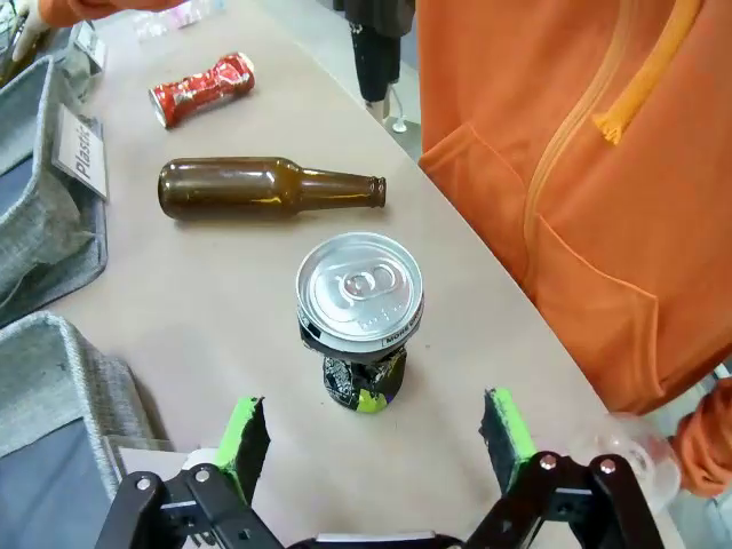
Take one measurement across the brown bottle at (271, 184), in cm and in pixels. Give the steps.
Real size ≈ 4.8 cm
Edges: (271, 157), (271, 215)
Size in pixels = 215 - 157 = 58 px
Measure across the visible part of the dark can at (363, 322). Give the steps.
Real size ≈ 5.0 cm
Edges: (300, 322), (419, 322)
Size in pixels = 419 - 300 = 119 px
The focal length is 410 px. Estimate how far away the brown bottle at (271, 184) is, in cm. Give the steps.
Distance from the camera = focal length × real size / size in pixels = 410 × 4.8 / 58 = 33.9 cm
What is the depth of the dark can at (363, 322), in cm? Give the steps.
Distance from the camera = focal length × real size / size in pixels = 410 × 5.0 / 119 = 17.2 cm
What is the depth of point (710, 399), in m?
0.211
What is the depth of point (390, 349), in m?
0.168
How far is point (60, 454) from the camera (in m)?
0.230
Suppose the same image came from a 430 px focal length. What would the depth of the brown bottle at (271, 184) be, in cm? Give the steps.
Distance from the camera = focal length × real size / size in pixels = 430 × 4.8 / 58 = 35.6 cm
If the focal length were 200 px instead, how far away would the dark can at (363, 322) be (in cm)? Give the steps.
Distance from the camera = focal length × real size / size in pixels = 200 × 5.0 / 119 = 8.4 cm
